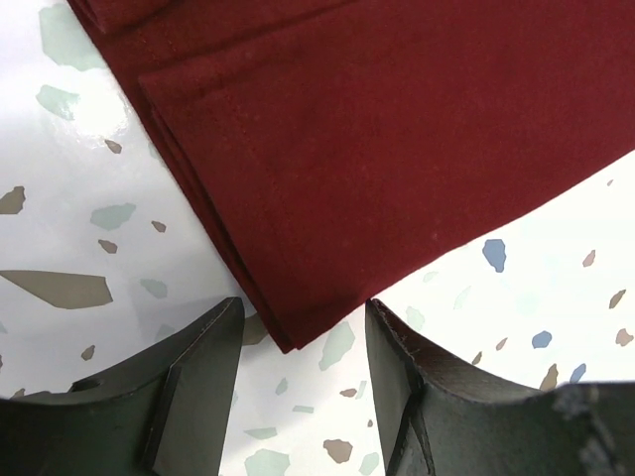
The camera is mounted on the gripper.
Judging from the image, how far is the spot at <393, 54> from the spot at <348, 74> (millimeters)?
Roughly 19 millimeters.
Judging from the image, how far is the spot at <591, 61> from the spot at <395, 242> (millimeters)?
Roughly 122 millimeters.
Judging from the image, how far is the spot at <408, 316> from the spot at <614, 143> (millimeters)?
Roughly 135 millimeters.
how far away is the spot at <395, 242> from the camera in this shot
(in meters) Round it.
That's 0.16 meters.
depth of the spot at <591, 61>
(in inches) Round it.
The spot at <591, 61> sits about 7 inches away.
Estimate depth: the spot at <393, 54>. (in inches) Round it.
About 6 inches.
